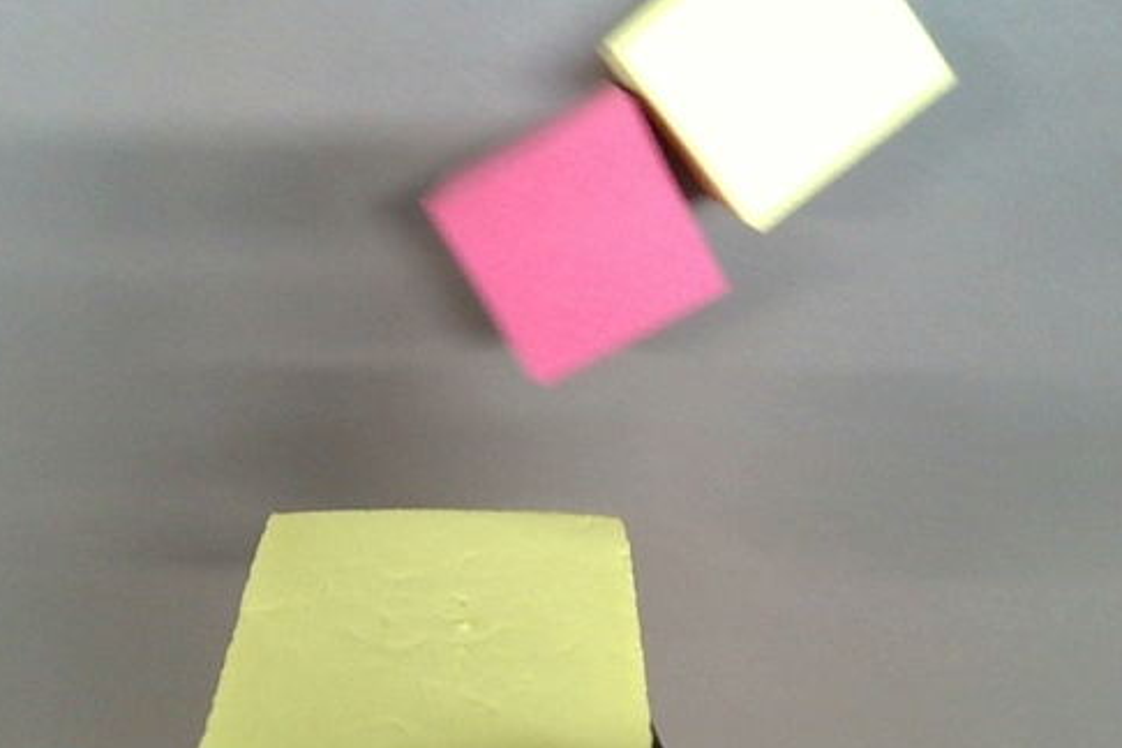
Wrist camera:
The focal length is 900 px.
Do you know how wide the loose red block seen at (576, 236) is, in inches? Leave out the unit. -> 2.4
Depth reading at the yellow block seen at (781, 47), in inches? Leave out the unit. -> 8.6
